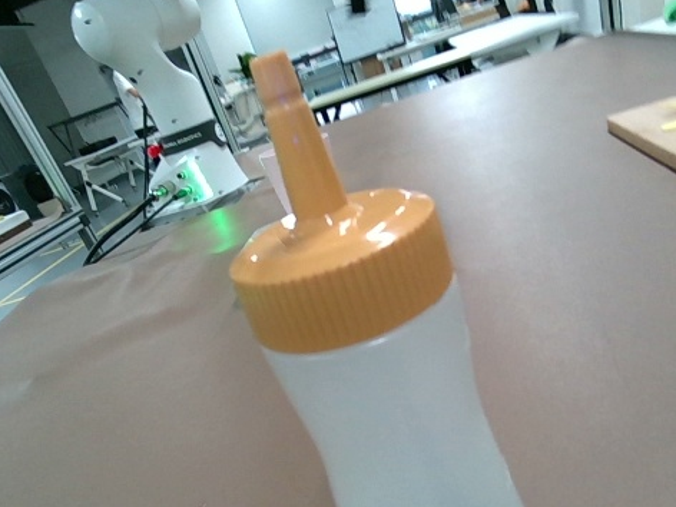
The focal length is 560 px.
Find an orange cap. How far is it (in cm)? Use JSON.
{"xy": [335, 275], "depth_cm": 11.3}
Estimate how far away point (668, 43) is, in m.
1.14
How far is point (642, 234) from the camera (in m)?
0.43
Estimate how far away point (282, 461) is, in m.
0.32
